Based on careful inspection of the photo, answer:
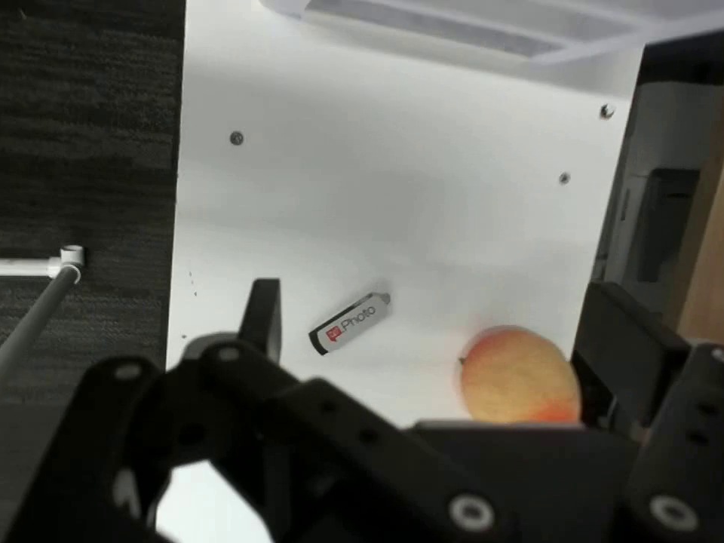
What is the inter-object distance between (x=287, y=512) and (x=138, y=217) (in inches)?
41.96

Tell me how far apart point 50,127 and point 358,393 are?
0.90m

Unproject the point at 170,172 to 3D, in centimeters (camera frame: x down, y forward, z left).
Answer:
(-19.4, 105.9, 37.3)

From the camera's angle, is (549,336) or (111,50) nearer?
(549,336)

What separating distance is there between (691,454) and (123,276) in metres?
1.13

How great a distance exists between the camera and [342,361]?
14.94 inches

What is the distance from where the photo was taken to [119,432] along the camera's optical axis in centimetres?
8.7

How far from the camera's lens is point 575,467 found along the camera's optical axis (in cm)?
8.8

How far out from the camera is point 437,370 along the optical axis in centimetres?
40.0

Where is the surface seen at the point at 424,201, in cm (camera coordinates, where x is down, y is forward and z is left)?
(-4.6, 36.6, -4.1)

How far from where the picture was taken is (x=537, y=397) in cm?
34.6

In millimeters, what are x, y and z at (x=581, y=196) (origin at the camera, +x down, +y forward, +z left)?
(-52, 394, -151)

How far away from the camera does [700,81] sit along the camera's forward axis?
3.266 ft

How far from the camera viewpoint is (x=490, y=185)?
37.5 centimetres

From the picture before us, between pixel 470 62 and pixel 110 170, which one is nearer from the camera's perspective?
pixel 470 62

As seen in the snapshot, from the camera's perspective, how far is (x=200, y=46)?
1.013 ft

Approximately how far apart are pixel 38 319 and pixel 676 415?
882 mm

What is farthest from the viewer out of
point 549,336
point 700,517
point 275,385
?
point 549,336

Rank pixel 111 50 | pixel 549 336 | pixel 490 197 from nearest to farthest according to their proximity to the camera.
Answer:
pixel 490 197, pixel 549 336, pixel 111 50

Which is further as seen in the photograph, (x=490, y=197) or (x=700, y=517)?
(x=490, y=197)

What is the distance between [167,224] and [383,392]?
817mm

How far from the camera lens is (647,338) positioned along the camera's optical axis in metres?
0.13

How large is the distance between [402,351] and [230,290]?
127 mm
